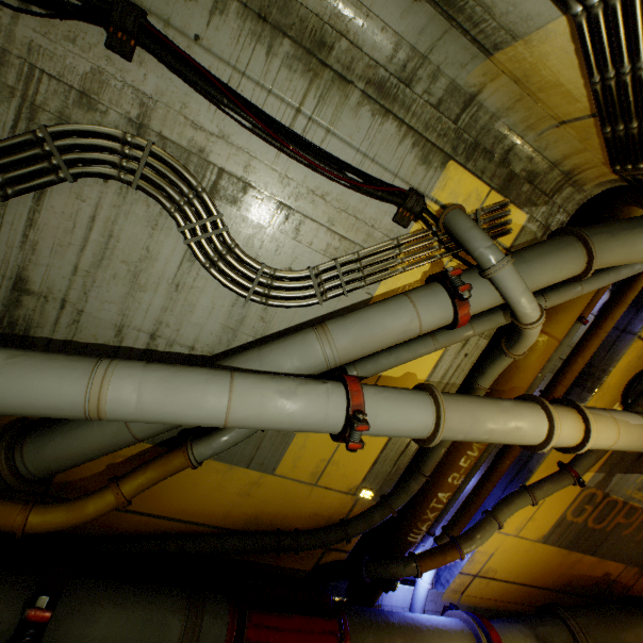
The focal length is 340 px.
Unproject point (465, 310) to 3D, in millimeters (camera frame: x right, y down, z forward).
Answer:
(1467, -112, 3502)

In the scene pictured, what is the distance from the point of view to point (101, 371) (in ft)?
8.48

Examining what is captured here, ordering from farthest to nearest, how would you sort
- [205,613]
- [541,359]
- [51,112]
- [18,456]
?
[541,359] > [205,613] > [18,456] > [51,112]

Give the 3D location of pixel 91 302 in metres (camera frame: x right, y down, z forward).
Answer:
(-2.34, -0.19, 3.41)

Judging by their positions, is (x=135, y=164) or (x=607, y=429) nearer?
(x=135, y=164)

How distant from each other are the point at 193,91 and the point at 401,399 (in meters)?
3.44

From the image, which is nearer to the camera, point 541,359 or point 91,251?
point 91,251

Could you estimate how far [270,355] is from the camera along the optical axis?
132 inches

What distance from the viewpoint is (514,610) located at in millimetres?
7162

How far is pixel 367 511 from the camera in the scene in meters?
5.08

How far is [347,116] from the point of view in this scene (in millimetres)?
3395

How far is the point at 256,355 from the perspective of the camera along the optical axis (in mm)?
3368

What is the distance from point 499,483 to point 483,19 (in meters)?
6.75

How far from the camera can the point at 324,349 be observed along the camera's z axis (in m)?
3.37

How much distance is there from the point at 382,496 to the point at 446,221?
3.98 metres

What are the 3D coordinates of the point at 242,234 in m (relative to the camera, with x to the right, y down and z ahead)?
(-0.83, -0.90, 3.53)

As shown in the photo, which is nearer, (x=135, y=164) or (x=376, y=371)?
(x=135, y=164)

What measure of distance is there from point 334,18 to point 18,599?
6.15 meters

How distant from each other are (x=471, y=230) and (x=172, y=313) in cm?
323

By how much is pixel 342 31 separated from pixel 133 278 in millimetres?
3083

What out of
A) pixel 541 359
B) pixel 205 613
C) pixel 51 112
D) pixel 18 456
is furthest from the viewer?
pixel 541 359

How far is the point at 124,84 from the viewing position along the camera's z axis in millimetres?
2903

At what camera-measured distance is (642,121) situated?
2.81 metres
